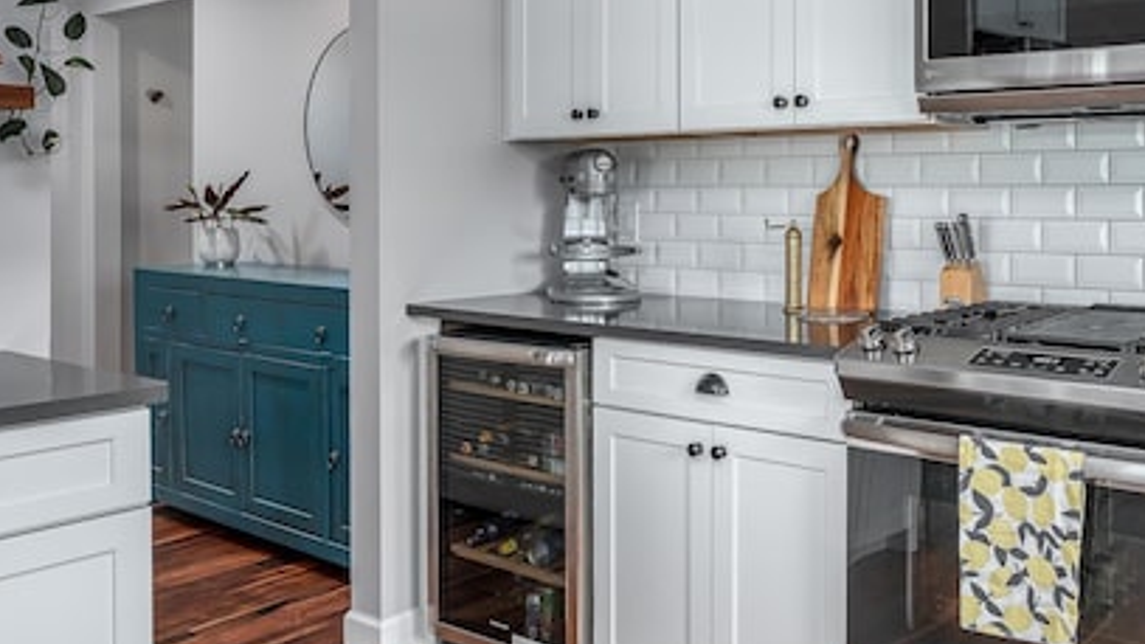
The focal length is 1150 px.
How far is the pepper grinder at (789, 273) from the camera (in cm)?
298.6
